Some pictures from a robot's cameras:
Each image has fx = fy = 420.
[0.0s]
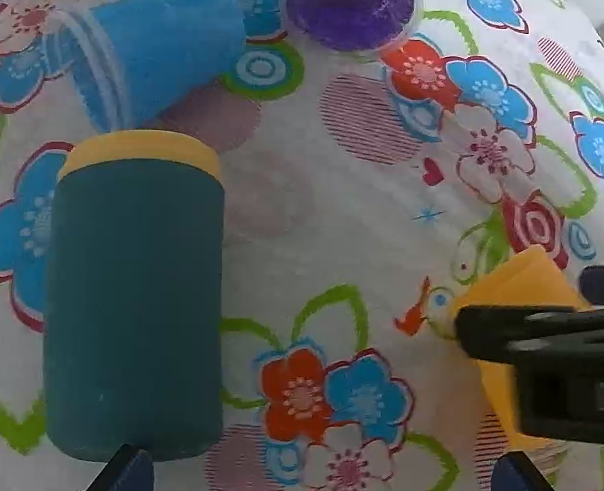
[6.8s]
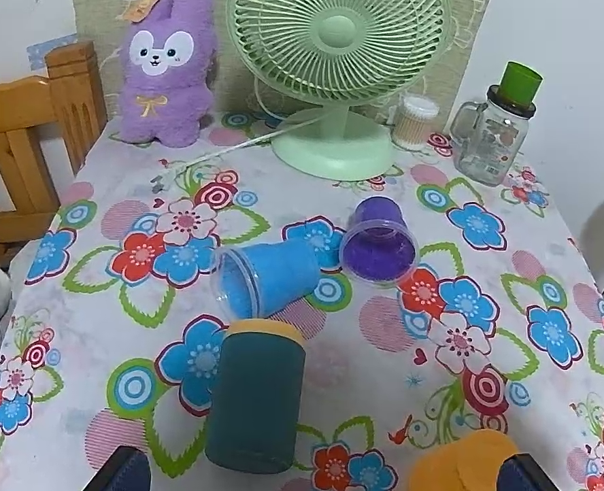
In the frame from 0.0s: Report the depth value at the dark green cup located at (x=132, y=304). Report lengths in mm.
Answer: 120
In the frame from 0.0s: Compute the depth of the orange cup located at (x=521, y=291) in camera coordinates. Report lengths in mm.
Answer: 153
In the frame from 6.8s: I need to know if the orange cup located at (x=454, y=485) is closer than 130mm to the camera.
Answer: nope
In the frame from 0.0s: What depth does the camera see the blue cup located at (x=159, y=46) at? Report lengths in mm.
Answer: 159
